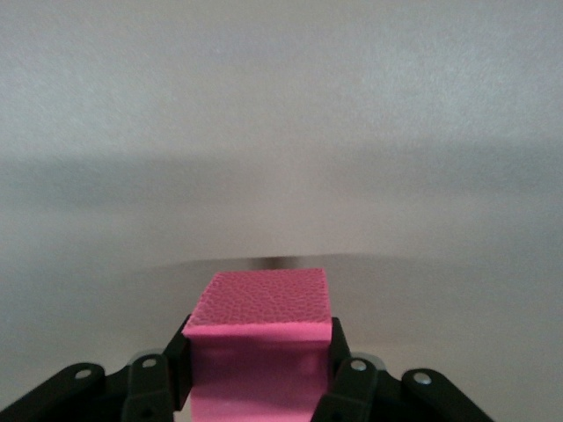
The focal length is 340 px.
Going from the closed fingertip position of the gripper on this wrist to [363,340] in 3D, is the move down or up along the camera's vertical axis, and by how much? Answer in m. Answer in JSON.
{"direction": "down", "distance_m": 0.025}

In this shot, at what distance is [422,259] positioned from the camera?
22.1cm

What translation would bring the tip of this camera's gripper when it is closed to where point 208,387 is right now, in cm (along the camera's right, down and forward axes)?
(-2.0, 0.6, -3.0)

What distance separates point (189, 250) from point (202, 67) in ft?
0.36

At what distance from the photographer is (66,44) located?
190mm

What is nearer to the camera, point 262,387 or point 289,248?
point 262,387

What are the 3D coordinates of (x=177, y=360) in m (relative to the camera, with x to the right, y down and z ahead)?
(-0.039, 0.052, 0.122)

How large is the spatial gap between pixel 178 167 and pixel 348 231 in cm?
11.3

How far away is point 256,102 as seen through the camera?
0.649 ft

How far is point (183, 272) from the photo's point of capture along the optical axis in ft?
0.73

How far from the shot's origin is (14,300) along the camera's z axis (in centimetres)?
22.7

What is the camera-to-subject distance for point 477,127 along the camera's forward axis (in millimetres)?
201

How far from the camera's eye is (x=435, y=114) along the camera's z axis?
0.20m

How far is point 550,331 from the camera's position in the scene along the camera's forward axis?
0.23 metres

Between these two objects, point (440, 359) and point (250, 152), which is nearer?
point (250, 152)

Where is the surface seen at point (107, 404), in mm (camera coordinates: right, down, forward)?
(-54, 58, 103)

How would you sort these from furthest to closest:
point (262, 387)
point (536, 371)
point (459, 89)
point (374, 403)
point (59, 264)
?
point (536, 371) → point (59, 264) → point (459, 89) → point (262, 387) → point (374, 403)

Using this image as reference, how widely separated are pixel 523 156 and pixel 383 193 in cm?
8.8

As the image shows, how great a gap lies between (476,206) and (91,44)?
0.810 ft

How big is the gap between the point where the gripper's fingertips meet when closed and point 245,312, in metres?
0.04

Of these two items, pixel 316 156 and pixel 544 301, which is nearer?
pixel 316 156

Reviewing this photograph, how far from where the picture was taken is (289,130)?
0.661ft

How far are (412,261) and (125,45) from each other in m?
0.22

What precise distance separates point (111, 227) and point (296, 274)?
125 mm

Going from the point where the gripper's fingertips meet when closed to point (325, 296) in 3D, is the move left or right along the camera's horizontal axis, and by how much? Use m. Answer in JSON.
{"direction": "right", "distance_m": 0.029}

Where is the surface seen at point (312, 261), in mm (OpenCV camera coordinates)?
(18, 30, 221)

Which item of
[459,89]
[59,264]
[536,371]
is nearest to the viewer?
[459,89]
